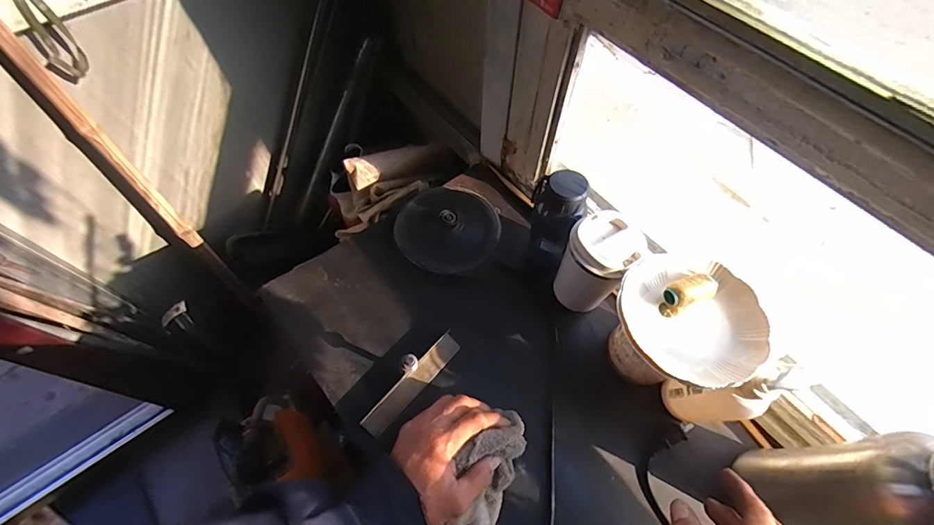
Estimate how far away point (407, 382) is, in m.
0.488
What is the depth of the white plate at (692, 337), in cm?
43.6
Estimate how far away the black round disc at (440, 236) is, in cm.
58.4
